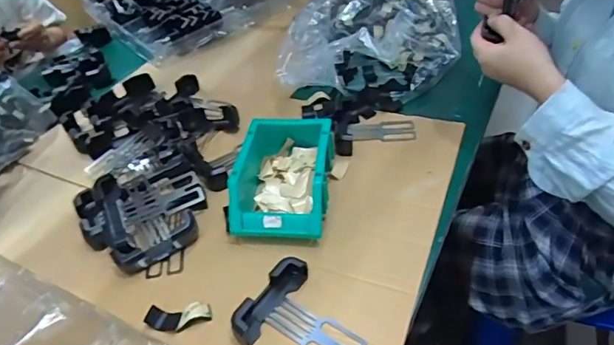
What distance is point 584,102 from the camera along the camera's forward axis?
474mm

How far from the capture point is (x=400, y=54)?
0.762 metres

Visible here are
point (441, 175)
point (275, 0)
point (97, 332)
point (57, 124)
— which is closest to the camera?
point (97, 332)

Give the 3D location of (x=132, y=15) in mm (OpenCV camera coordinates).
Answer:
(-394, -357, 1041)

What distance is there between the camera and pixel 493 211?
2.584ft

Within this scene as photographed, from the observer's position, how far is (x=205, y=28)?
3.092 ft

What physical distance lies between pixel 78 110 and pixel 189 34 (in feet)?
0.873

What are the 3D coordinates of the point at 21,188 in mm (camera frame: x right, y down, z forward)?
(-421, 24, 689)

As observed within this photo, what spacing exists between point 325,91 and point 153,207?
32.8cm

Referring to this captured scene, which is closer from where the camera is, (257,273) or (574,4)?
(257,273)

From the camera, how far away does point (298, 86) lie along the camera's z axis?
745 mm

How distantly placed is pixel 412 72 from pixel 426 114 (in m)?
0.087

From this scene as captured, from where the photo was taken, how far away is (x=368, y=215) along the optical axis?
558 millimetres

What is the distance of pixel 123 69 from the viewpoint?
1111 mm

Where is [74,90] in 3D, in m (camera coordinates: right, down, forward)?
(-0.416, -0.147, 0.830)

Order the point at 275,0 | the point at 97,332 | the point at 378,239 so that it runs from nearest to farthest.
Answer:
the point at 97,332, the point at 378,239, the point at 275,0

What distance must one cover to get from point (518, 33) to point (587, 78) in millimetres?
135

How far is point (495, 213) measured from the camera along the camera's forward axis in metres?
0.780

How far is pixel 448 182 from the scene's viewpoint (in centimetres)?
57.8

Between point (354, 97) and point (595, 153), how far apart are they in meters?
0.363

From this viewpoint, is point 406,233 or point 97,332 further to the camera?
point 406,233

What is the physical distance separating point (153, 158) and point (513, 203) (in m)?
0.571

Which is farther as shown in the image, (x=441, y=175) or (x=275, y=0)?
(x=275, y=0)
